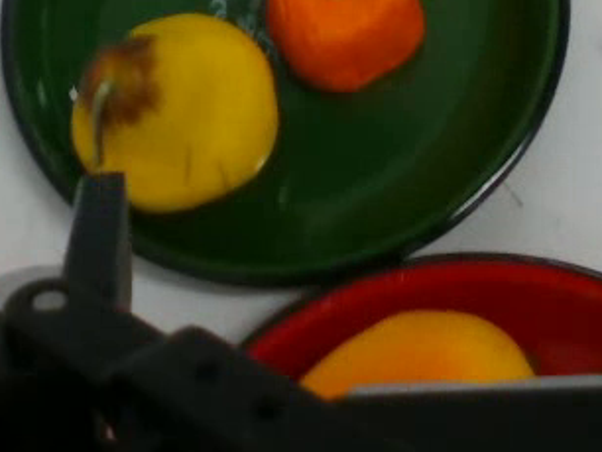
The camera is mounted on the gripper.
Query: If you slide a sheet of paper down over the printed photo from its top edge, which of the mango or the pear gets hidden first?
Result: the pear
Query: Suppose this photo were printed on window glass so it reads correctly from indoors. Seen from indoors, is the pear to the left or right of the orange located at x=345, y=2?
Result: left
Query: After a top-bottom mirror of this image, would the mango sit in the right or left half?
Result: right
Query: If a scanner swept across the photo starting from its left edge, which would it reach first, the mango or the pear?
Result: the pear
